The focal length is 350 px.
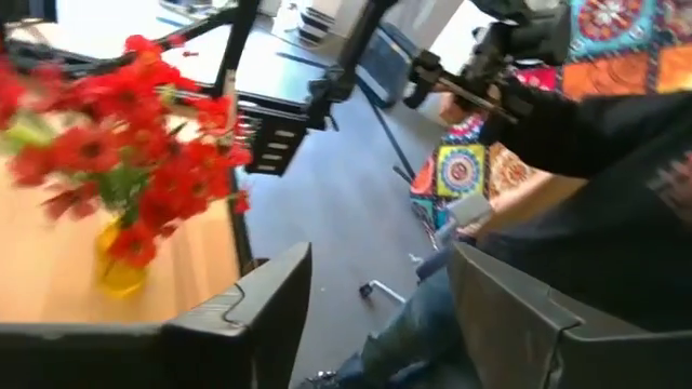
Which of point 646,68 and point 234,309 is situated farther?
point 646,68

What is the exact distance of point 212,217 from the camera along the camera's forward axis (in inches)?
23.98

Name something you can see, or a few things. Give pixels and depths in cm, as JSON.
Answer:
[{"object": "seated person", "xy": [562, 162], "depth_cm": 49.6}, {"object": "red flowers", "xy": [119, 142], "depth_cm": 24.1}]

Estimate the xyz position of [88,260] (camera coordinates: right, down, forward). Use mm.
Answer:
(-353, 85, 468)

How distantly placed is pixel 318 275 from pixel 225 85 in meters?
1.18

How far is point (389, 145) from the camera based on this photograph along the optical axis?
114.67 inches

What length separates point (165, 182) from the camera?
10.66 inches

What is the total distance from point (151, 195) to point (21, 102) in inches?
3.73

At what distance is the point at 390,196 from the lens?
245.3cm

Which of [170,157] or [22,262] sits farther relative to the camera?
[22,262]

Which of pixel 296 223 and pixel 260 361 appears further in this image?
pixel 296 223

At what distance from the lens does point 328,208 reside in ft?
6.78

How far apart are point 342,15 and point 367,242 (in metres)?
2.42

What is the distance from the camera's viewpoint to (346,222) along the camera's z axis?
2.07 metres

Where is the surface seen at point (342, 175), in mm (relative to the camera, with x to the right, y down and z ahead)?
(-47, -151, 2334)

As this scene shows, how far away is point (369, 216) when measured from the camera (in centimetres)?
219.6

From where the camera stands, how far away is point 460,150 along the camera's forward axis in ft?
6.76

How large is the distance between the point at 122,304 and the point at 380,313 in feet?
4.74
